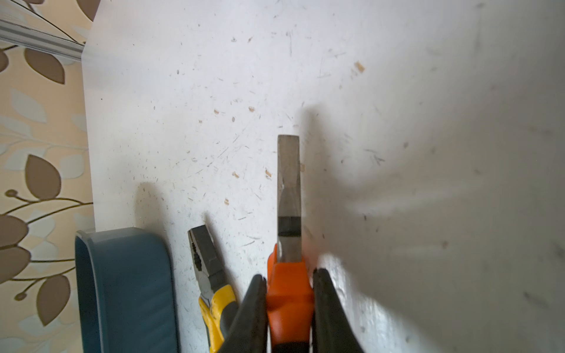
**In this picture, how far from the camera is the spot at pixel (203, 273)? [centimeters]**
Approximately 15.5 cm

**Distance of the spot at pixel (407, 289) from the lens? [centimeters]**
Approximately 8.4 cm

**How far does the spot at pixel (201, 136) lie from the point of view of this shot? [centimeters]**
Approximately 16.9 cm

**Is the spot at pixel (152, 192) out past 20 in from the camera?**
No

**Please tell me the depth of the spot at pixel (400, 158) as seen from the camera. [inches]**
Approximately 3.2 in

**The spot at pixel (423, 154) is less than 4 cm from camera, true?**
No

